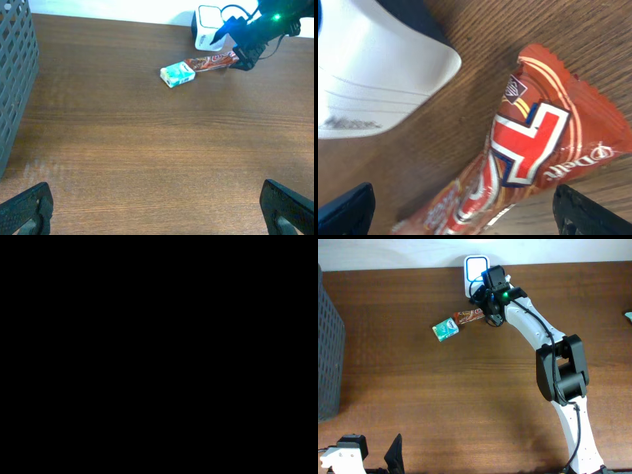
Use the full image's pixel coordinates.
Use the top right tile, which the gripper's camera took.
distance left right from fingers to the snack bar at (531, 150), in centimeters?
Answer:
2.6 cm right.
